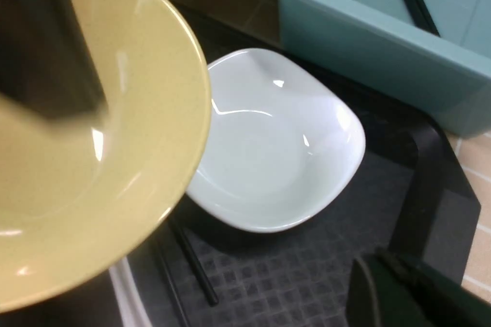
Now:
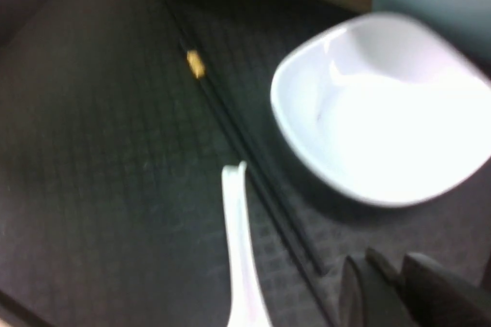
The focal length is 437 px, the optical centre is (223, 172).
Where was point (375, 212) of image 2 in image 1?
[262, 239]
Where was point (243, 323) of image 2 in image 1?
out of view
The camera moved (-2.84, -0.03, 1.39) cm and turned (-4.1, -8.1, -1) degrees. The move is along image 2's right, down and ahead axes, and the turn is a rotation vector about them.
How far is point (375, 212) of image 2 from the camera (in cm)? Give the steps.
In image 1: (262, 239)
Lens distortion: small
With the camera's turn undone = (262, 239) rotated by (4.1, 8.1, 1) degrees = (324, 210)
Parallax in x = 324 - 375 = -51 px
Pixels from centre = 324 - 223 = 101 px
Depth = (focal length · move right - pixels from centre · move ahead) / parallax = (437 · (-2.84) - 101 · 1.39) / (-51) = (-1241.08 - 140.39) / (-51) = -1381.47 / (-51) = 27.1 cm
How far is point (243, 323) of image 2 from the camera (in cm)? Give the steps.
In image 1: out of view, so can't triangulate
Depth ≈ 25.1 cm
